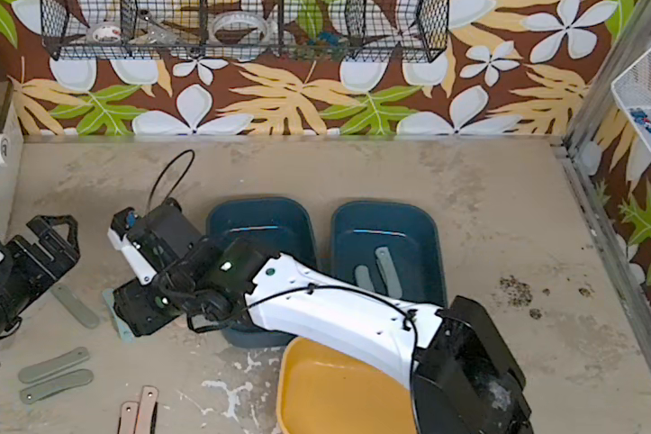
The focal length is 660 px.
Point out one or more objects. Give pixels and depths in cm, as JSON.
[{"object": "pink folding knife", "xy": [145, 429], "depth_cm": 88.7}, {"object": "black wire basket", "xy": [92, 9], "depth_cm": 101.9}]
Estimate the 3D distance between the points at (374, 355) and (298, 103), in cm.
71.2
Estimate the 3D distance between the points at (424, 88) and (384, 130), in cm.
11.8
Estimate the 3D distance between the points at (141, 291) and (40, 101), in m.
0.561
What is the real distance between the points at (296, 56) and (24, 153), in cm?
54.3
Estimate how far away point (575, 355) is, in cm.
96.2
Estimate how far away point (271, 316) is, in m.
0.627
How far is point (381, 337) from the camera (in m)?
0.560
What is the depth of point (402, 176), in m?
1.177
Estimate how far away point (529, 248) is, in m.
1.082
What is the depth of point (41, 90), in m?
1.189
